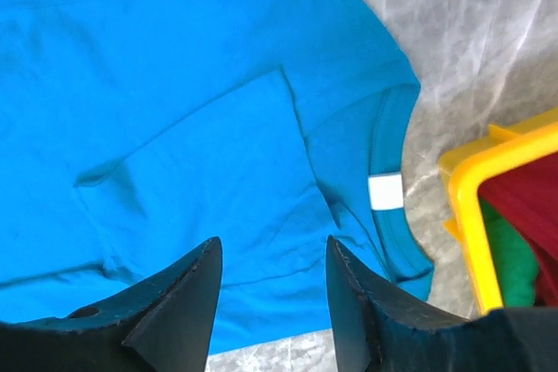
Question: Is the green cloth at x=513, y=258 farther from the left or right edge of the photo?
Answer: Left

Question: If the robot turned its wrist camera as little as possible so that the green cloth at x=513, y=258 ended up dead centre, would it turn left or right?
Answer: Right

